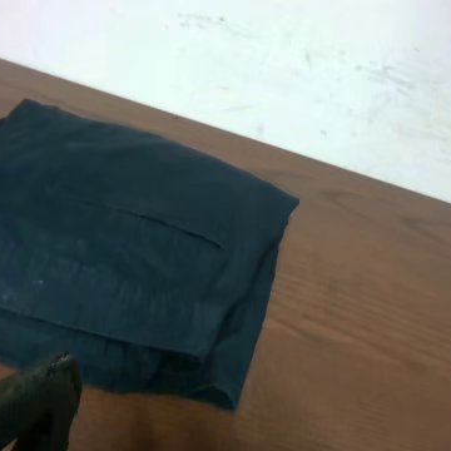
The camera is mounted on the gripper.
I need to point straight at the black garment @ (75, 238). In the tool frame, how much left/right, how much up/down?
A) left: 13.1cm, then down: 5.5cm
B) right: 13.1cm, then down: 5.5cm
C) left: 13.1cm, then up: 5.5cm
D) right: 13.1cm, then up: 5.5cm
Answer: A
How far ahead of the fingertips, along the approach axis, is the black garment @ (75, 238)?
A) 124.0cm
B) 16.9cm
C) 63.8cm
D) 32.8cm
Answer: B
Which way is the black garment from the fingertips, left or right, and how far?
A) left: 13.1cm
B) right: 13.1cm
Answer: A
